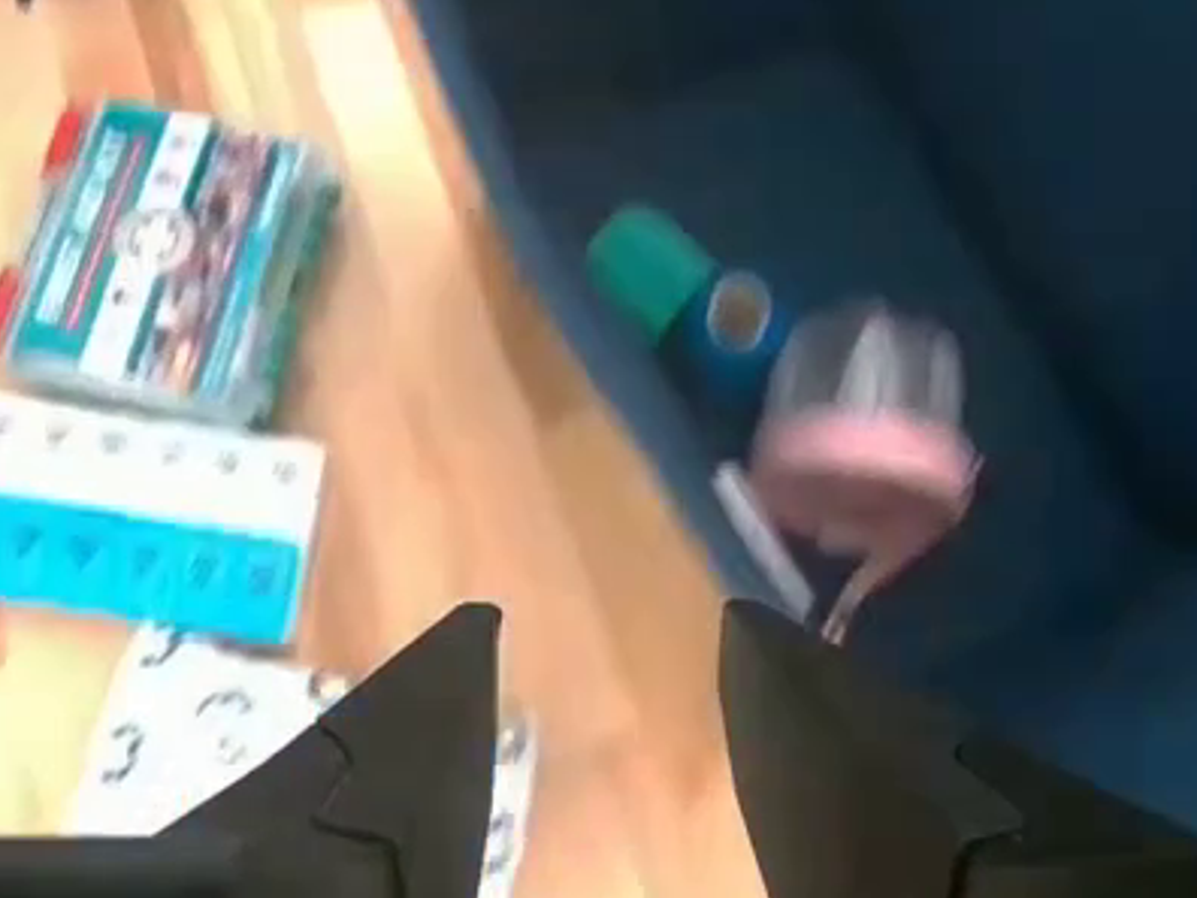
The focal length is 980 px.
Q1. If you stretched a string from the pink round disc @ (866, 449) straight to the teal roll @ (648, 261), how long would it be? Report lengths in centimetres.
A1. Straight line: 14 cm.

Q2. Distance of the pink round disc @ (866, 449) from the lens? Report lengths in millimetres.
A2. The camera is 422 mm from the pink round disc @ (866, 449).

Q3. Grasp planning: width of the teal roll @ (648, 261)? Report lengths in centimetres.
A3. 6 cm, roughly.

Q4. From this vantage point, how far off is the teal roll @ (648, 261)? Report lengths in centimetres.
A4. That's 49 cm.

